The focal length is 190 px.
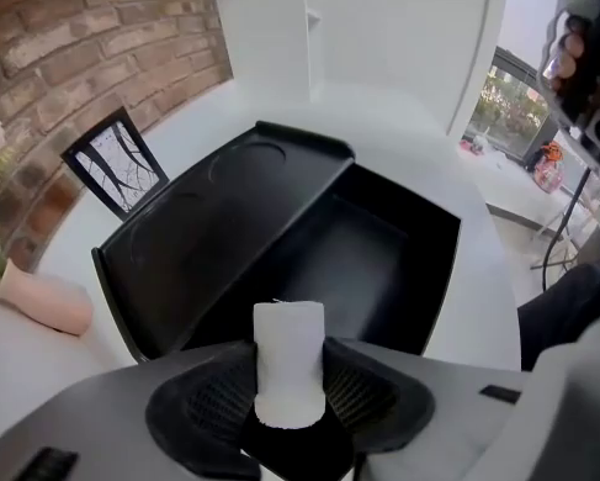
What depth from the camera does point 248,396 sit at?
3.05 inches

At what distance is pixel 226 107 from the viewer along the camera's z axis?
415mm

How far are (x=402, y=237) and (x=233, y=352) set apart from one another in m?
0.23

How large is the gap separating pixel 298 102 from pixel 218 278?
599 millimetres

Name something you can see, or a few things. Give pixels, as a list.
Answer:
- white table [423,137]
- pink vase [47,297]
- black box [387,255]

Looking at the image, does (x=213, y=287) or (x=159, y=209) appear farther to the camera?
(x=159, y=209)

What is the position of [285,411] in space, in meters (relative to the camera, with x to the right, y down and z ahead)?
(-0.007, 0.095, 0.081)

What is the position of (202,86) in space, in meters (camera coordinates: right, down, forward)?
(-0.292, -0.475, 0.433)

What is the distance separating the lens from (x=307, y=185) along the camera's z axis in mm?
165

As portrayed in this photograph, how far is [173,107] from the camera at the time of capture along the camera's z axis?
0.36 metres

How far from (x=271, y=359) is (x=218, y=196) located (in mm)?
143

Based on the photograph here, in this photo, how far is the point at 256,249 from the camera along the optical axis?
0.13 m

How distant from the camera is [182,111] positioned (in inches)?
15.12

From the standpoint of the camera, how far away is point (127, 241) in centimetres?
13.9

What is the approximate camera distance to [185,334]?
0.331ft

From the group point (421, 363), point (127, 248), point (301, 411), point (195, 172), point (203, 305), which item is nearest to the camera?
point (421, 363)

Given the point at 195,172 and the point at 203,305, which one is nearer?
the point at 203,305

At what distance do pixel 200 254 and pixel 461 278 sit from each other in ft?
1.06
